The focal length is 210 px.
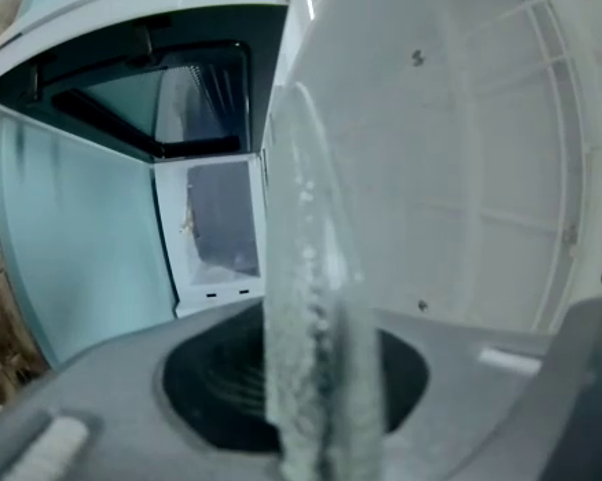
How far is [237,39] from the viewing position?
0.309ft

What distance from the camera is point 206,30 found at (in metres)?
0.081

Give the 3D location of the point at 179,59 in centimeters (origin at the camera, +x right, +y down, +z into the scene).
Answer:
(-9.3, -13.6, 10.4)

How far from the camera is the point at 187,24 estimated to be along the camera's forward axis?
7.1 centimetres

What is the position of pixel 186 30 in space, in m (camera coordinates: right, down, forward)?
(-0.072, -0.130, 0.077)

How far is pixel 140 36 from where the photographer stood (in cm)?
6.9

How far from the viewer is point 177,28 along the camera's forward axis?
7.3 cm

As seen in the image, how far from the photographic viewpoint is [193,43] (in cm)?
9.0

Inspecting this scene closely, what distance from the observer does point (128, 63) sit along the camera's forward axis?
9.1 cm

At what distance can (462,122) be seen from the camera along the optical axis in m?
2.198

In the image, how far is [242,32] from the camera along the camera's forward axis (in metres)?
0.088

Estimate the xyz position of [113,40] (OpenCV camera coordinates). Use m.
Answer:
(-0.124, -0.125, 0.063)
